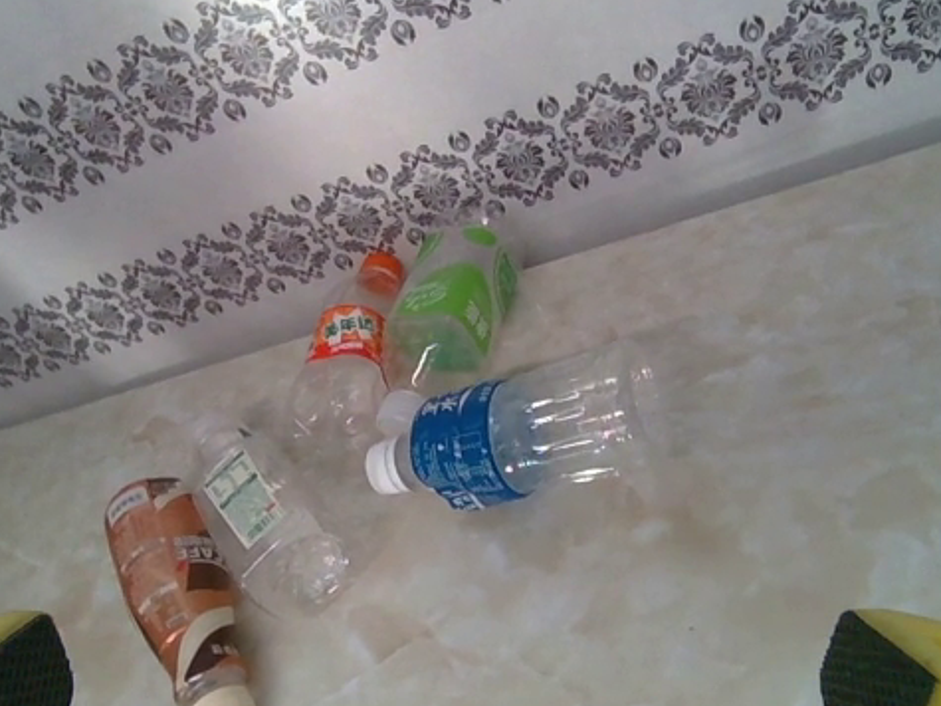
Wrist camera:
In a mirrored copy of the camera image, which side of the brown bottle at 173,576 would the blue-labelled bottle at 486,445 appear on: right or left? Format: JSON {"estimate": "left"}
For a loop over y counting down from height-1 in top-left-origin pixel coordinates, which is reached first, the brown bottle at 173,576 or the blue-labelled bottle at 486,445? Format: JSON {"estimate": "the brown bottle"}
